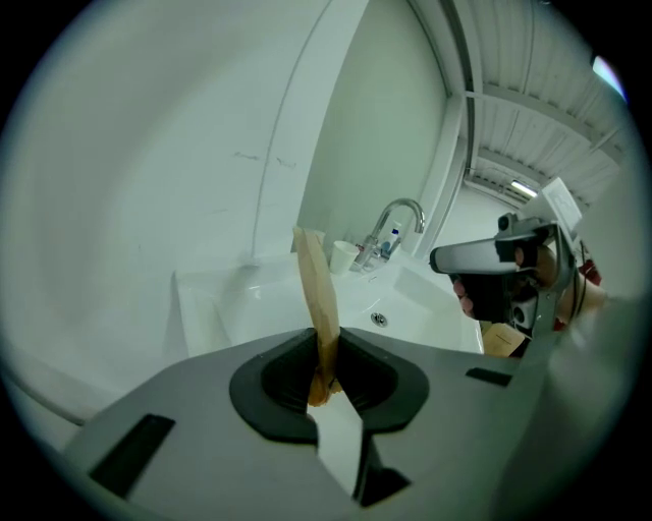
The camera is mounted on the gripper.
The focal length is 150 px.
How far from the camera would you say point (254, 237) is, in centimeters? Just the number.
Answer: 28.1
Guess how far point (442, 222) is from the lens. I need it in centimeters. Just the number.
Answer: 269.6
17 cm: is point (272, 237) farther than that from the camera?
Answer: Yep
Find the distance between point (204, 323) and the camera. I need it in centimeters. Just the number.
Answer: 17.4
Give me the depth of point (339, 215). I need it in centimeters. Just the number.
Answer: 64.3
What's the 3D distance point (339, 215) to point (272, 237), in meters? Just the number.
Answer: 0.400
